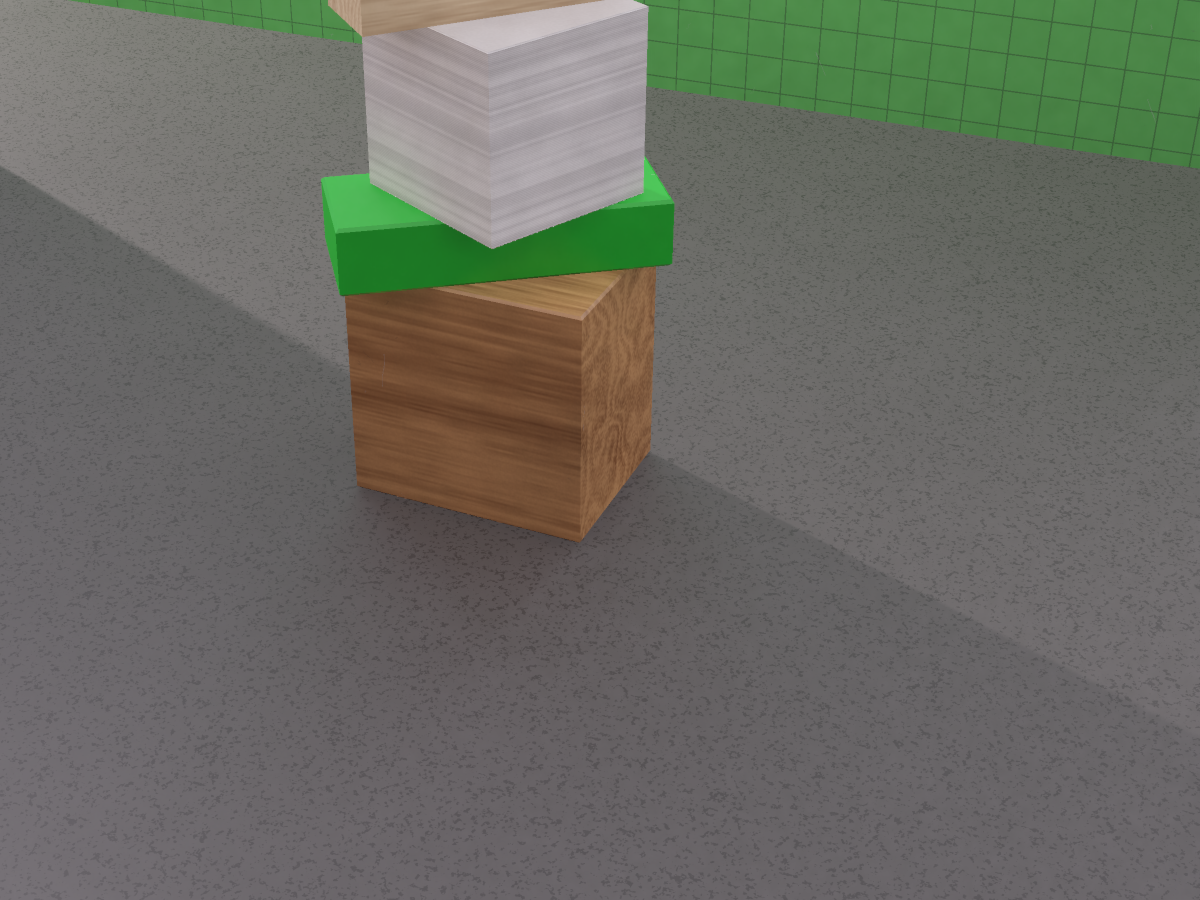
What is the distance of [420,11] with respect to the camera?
555 mm

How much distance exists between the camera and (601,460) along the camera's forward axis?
2.081ft

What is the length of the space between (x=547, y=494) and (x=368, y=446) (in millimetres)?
66

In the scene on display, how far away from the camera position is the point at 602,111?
0.582 m

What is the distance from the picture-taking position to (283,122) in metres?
0.929

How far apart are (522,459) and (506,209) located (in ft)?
0.300

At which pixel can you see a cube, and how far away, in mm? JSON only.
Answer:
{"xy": [511, 116], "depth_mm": 558}

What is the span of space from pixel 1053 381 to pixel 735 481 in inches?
5.64

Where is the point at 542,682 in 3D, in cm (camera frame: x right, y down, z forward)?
(-1.7, 6.9, 57.2)

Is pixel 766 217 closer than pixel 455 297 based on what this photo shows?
No

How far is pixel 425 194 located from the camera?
59.1cm

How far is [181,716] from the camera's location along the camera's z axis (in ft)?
1.828

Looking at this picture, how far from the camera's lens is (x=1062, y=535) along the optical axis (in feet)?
2.103

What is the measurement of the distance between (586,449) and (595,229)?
2.77 inches

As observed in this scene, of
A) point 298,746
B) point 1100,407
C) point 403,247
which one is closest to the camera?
point 298,746

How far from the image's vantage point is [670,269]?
2.631ft

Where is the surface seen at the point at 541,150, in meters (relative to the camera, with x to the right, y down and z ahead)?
(-0.017, -0.089, 0.571)
